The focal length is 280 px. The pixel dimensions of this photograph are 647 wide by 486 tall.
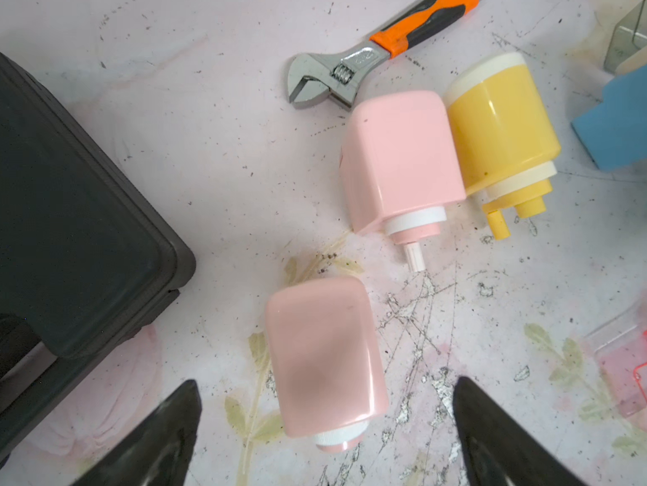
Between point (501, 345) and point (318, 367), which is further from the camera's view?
point (501, 345)

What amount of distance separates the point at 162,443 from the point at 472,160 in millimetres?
183

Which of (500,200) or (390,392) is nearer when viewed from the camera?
(500,200)

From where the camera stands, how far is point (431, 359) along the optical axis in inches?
8.45

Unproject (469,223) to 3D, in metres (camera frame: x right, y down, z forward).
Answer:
(0.119, -0.015, 0.227)

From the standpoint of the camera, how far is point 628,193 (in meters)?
0.236

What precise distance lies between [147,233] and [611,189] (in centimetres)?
35.3

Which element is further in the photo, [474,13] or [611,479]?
[474,13]

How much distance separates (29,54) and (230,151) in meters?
0.177

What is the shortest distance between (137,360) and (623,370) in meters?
0.366

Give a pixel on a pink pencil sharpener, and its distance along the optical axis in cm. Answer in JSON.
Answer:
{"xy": [324, 361], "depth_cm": 13.5}

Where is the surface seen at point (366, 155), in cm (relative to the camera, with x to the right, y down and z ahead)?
(2.3, -4.4, 15.0)

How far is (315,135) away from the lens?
0.229 metres

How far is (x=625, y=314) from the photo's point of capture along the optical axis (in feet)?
0.737

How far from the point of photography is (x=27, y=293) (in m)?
0.145

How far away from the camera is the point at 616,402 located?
21.7 cm

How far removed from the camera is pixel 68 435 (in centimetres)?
19.9

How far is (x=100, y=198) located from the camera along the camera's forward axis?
6.05 inches
